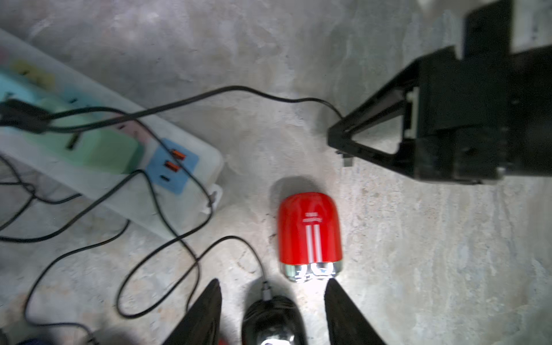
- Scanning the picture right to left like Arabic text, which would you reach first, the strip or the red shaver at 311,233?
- The red shaver.
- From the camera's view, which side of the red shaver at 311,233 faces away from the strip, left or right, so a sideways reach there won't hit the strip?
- Right.
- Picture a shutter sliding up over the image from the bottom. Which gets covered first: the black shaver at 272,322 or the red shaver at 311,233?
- The black shaver.
